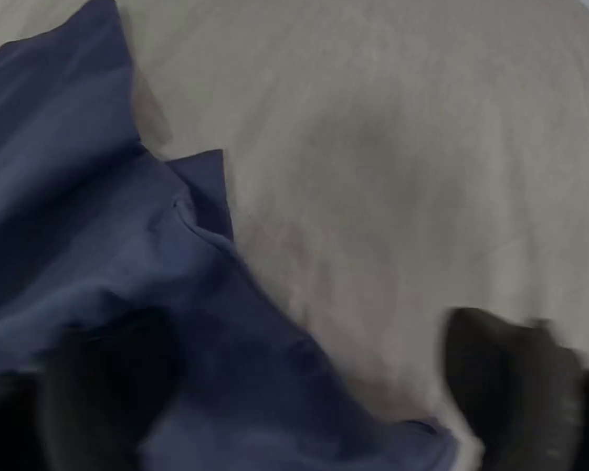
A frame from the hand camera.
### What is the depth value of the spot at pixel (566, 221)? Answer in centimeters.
13.5cm

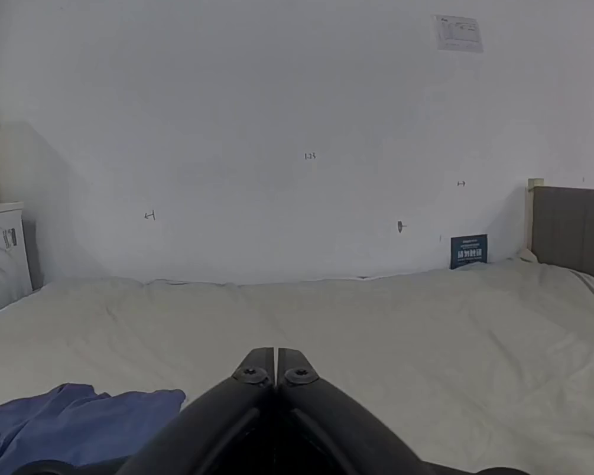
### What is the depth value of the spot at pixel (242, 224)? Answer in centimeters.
126.0cm

